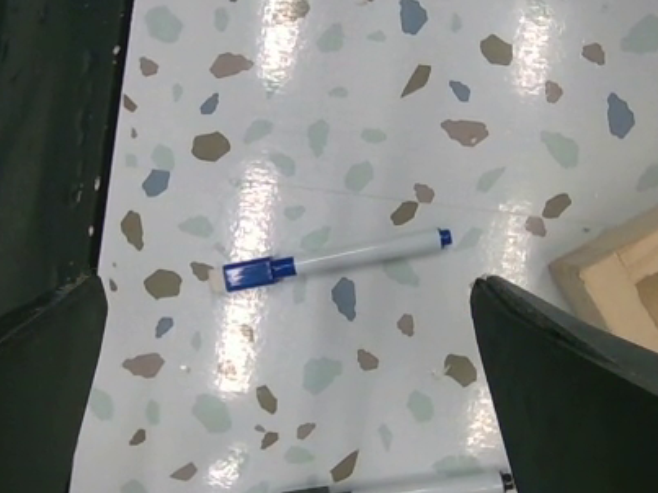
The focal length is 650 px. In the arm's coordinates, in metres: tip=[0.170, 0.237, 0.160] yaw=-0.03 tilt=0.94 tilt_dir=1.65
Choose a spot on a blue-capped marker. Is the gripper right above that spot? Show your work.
Blue-capped marker: at (327, 260)
Going straight down, the gripper lands at: (338, 271)
Offset right in the image ≈ -0.004 m
Offset up in the image ≈ 0.005 m
Image right, in the arm's axes = (cos(yaw), sin(yaw)) = (cos(-0.03), sin(-0.03)) = (1.000, -0.030)
Image up, in the arm's axes = (-sin(yaw), cos(yaw)) = (0.030, 1.000)
Move = offset right × image right + offset up × image up = -0.004 × (1.000, -0.030) + 0.005 × (0.030, 1.000) = (-0.004, 0.005) m
Target = tip + move = (0.170, 0.237) + (-0.004, 0.005) = (0.166, 0.242) m
Distance to move = √((-0.004)² + 0.005²) = 0.006 m
Lined up (within 0.02 m)? 0.006 < 0.02, so yes
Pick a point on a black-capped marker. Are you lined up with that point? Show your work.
Black-capped marker: at (400, 490)
Going straight down, the gripper lands at: (338, 271)
Offset right in the image ≈ 0.029 m
Offset up in the image ≈ -0.100 m
Image right, in the arm's axes = (cos(yaw), sin(yaw)) = (cos(-0.03), sin(-0.03)) = (1.000, -0.030)
Image up, in the arm's axes = (-sin(yaw), cos(yaw)) = (0.030, 1.000)
Move = offset right × image right + offset up × image up = 0.029 × (1.000, -0.030) + (-0.100) × (0.030, 1.000) = (0.026, -0.101) m
Target = tip + move = (0.170, 0.237) + (0.026, -0.101) = (0.196, 0.136) m
Distance to move = √(0.026² + (-0.101)²) = 0.104 m
Lined up (within 0.02 m)? 0.104 ≥ 0.02, so no
